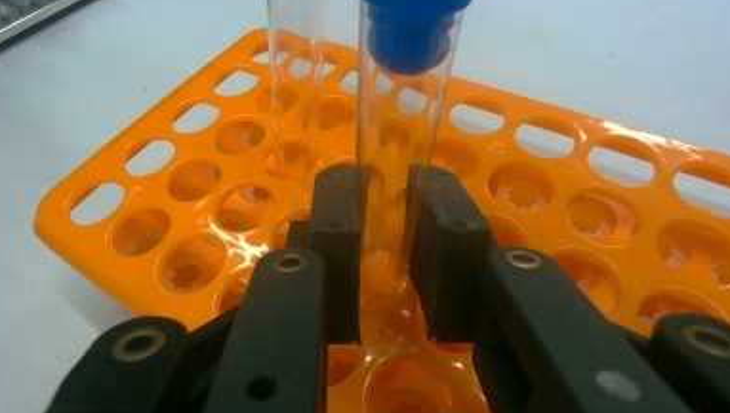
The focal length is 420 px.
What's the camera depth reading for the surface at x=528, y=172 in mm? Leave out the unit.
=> 124
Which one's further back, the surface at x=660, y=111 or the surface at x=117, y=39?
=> surface at x=117, y=39
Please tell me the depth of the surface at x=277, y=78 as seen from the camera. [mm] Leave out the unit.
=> 95
